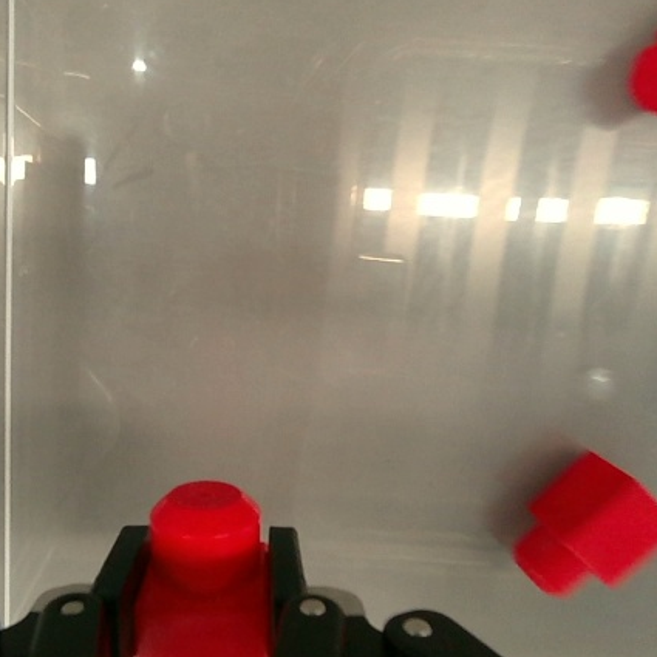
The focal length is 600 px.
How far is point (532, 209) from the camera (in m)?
0.23
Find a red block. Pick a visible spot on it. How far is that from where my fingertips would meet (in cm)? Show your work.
Where the fingertips would meet: at (206, 585), depth ≈ 16.4 cm
Red block: at (602, 523), depth ≈ 23.2 cm
Ahead = object depth - fingertip depth = 23.2 - 16.4 = 6.8 cm
Right of the fingertips ≈ 15.0 cm
Down from the fingertips ≈ 0.2 cm
Straight-line distance = √(ahead² + right² + down²) = √(6.8² + 15.0² + 0.2²) = 16.5 cm
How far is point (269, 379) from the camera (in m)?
0.24
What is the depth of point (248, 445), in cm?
25.1
